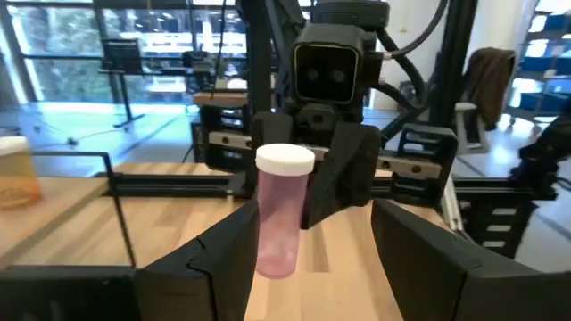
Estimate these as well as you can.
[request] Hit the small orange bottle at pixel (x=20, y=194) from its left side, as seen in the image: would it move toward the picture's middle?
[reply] Yes.
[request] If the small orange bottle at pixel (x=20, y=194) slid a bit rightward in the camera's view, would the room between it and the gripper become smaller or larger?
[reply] Smaller.
